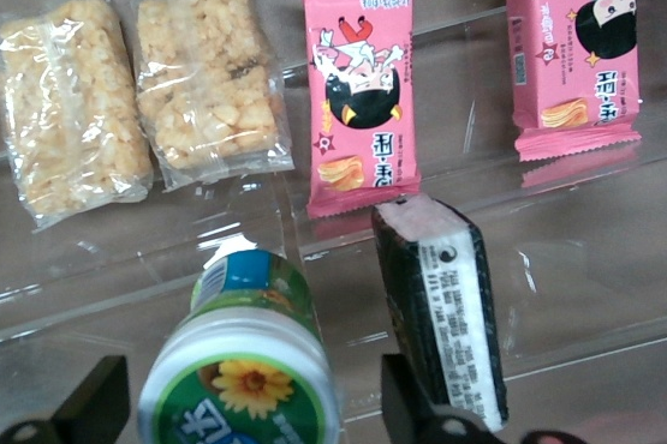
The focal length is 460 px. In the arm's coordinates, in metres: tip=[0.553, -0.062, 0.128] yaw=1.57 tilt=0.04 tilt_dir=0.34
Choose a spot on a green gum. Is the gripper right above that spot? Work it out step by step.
Green gum: at (240, 401)
Where the gripper would land: (258, 362)
Gap right in the image: about -0.002 m
Gap up in the image: about 0.009 m, ignoring height (the point only appears below the landing spot because of the viewpoint)
Image right, in the arm's axes = (cos(yaw), sin(yaw)) = (cos(1.57), sin(1.57)) = (0.001, 1.000)
Image up, in the arm's axes = (-sin(yaw), cos(yaw)) = (-1.000, 0.001)
Move = gap right * image right + gap up * image up = -0.002 * (0.001, 1.000) + 0.009 * (-1.000, 0.001) = (-0.009, -0.002) m
Goal = tip + move = (0.553, -0.062) + (-0.009, -0.002) = (0.544, -0.064) m
Distance to move = sqrt((-0.009)^2 + (-0.002)^2) = 0.009 m
Lined up (within 0.02 m)? 0.009 < 0.02, so yes
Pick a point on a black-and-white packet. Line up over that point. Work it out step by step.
Black-and-white packet: at (445, 312)
Where the gripper would land: (258, 362)
Gap right in the image: about 0.060 m
Gap up in the image: about 0.019 m
Image right, in the arm's axes = (cos(yaw), sin(yaw)) = (cos(1.57), sin(1.57)) = (0.001, 1.000)
Image up, in the arm's axes = (-sin(yaw), cos(yaw)) = (-1.000, 0.001)
Move = gap right * image right + gap up * image up = 0.060 * (0.001, 1.000) + 0.019 * (-1.000, 0.001) = (-0.019, 0.060) m
Goal = tip + move = (0.553, -0.062) + (-0.019, 0.060) = (0.534, -0.002) m
Distance to move = sqrt((-0.019)^2 + 0.060^2) = 0.063 m
Already lined up (within 0.02 m)? 0.063 >= 0.02, so no
